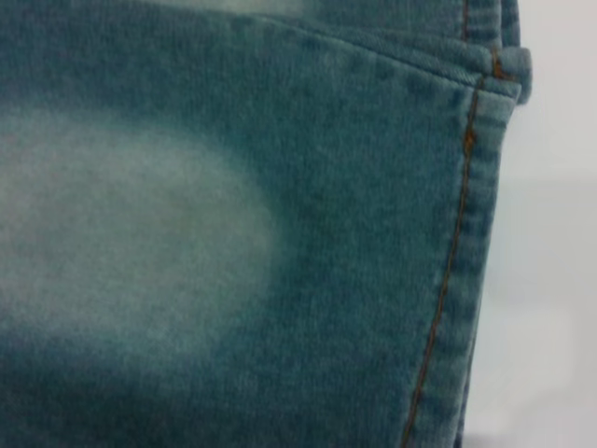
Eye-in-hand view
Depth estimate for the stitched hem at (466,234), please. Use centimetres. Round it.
22
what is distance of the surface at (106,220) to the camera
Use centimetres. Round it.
23
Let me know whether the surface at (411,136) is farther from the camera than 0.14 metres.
yes
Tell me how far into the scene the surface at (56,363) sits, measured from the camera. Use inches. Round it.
8
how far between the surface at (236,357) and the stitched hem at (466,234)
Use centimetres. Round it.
10
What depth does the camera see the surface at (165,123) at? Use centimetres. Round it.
24
